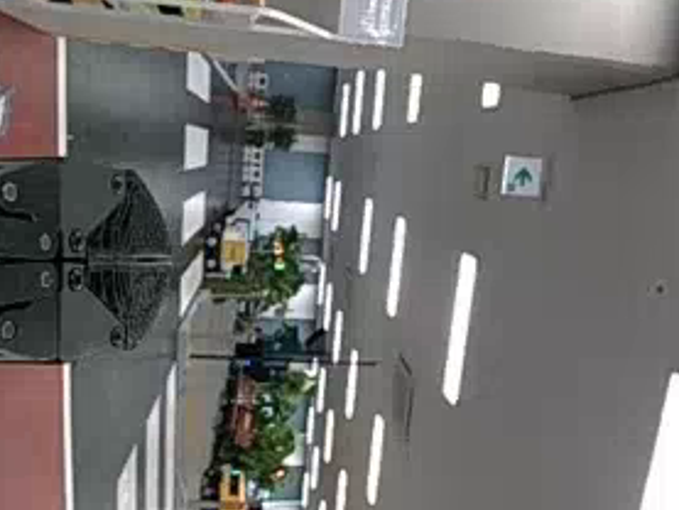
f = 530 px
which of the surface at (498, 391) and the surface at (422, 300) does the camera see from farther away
surface at (422, 300)
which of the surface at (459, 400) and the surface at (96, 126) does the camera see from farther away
surface at (459, 400)
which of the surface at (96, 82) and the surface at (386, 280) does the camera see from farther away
surface at (386, 280)
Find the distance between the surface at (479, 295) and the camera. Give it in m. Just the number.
4.13
